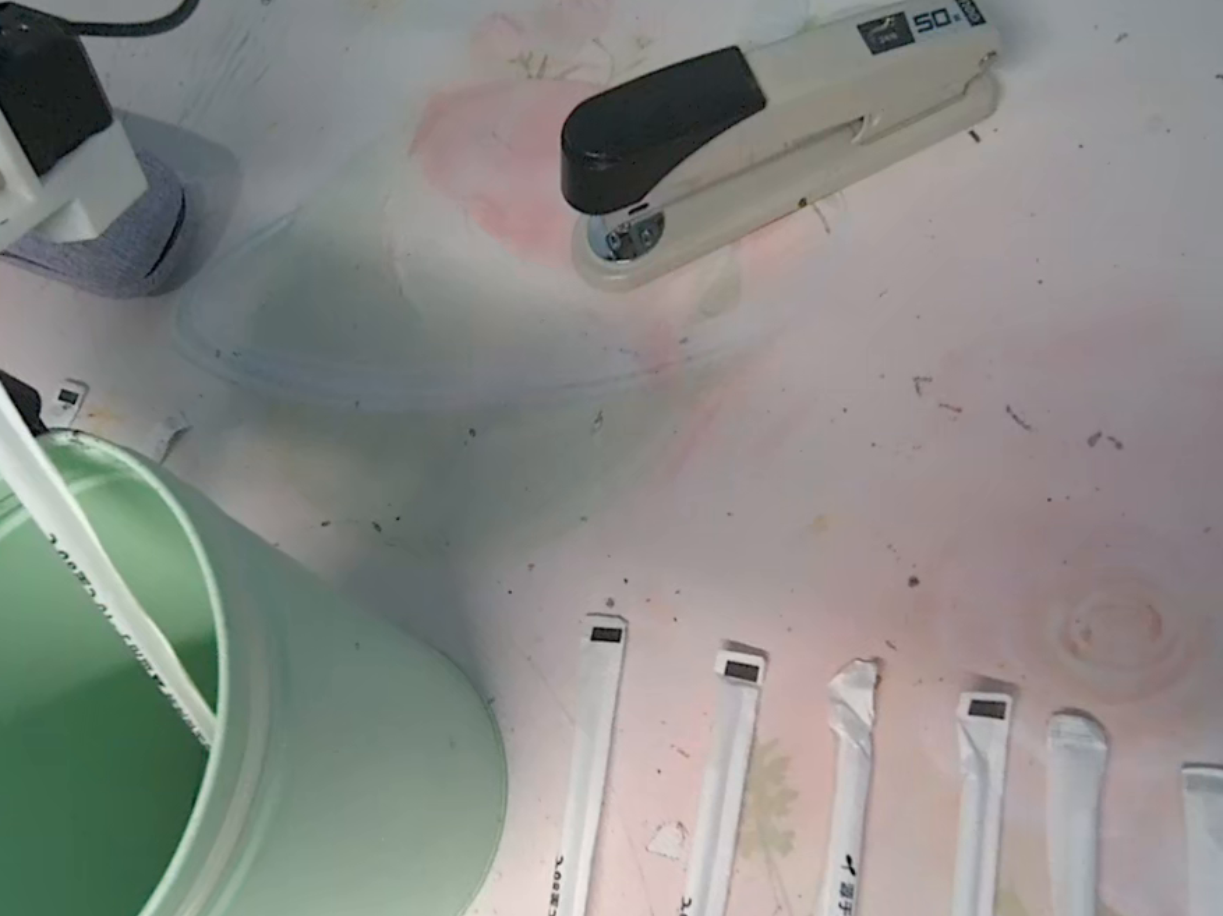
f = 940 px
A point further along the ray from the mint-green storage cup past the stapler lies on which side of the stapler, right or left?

Right

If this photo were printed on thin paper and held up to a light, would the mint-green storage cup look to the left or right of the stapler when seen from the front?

Left

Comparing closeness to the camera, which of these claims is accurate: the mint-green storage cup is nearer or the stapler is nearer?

The mint-green storage cup is nearer

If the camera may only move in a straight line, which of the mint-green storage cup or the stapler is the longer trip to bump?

The stapler

